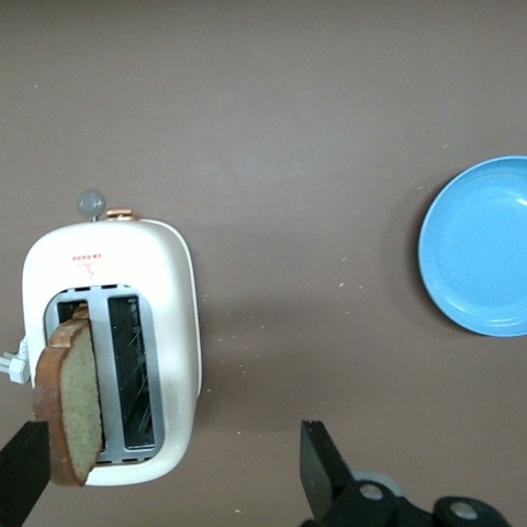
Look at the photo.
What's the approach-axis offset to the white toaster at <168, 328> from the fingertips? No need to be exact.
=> 0.18 m more.
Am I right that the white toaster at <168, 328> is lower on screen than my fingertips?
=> No.
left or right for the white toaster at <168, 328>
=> Easy: left.
